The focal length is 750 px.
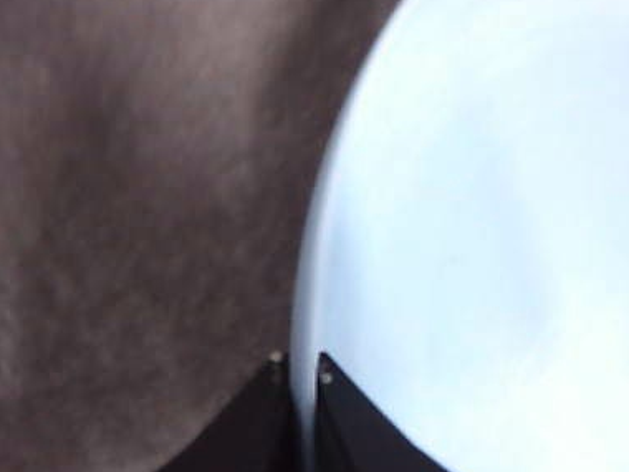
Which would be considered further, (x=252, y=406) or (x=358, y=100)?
(x=358, y=100)

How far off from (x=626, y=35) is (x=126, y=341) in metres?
0.138

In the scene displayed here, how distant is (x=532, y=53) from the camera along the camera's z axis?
0.570 ft

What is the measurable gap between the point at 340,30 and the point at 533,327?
0.081 meters

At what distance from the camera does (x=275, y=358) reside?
130 millimetres

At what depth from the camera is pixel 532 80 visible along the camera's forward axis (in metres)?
0.174

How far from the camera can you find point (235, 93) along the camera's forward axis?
165 mm

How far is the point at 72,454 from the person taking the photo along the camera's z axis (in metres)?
0.147

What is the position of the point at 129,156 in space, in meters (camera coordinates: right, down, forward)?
(-0.039, -0.017, 0.156)

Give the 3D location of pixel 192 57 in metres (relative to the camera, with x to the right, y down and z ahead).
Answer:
(-0.026, -0.039, 0.163)

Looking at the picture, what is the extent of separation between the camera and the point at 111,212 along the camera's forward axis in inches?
6.06

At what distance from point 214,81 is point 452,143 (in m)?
0.054

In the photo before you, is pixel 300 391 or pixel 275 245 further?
pixel 275 245

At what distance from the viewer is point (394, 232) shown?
0.155 m

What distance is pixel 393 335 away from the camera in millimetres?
153

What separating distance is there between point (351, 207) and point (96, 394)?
6.3 centimetres

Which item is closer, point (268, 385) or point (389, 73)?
point (268, 385)

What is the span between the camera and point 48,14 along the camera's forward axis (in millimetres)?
155

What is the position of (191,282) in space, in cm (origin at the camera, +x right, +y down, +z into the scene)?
(-2.6, 1.0, 15.7)

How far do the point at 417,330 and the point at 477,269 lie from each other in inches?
0.82

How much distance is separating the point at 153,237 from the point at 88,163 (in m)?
0.020

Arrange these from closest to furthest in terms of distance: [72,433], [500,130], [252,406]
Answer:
[252,406] → [72,433] → [500,130]

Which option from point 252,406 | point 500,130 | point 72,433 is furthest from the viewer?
point 500,130
